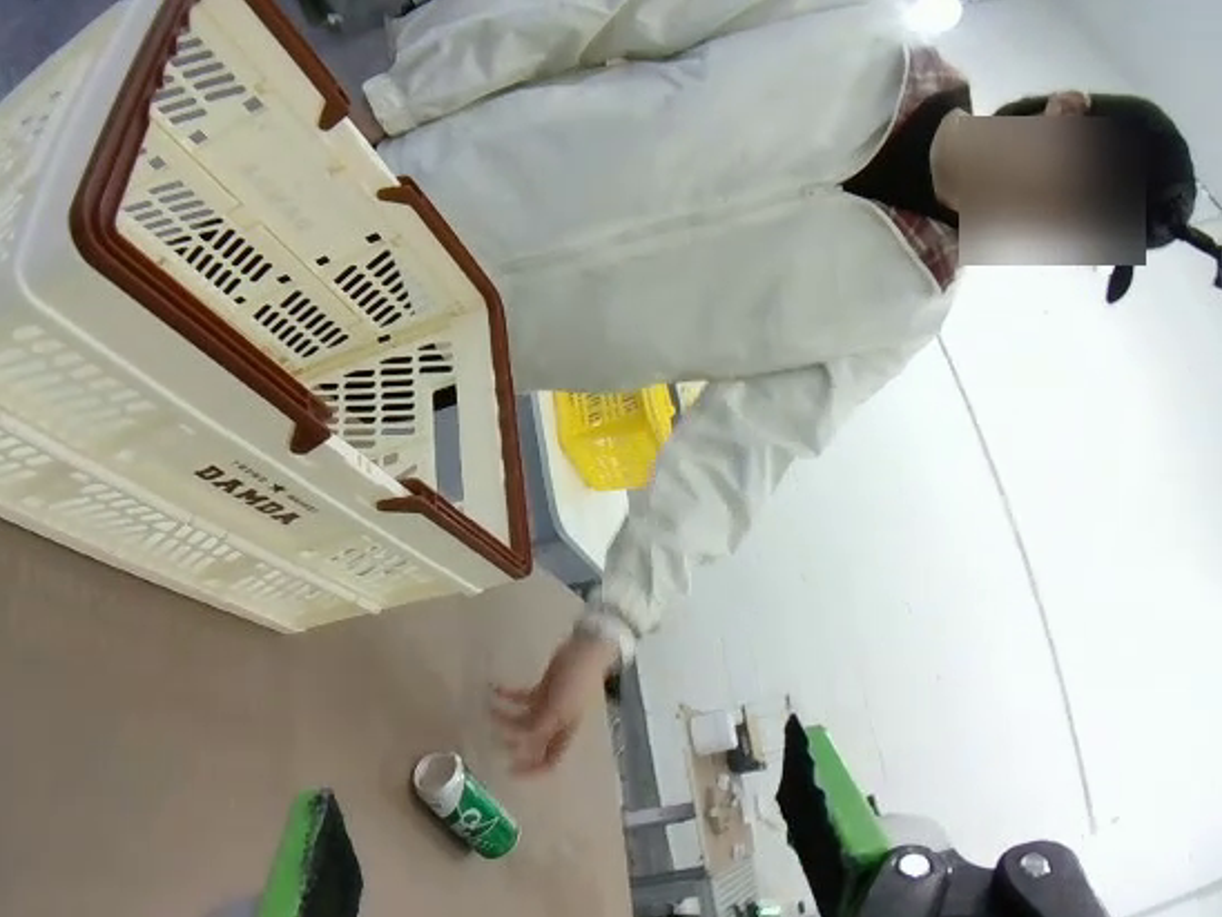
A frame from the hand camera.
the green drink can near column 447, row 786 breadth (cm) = 5
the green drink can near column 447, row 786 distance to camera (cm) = 70
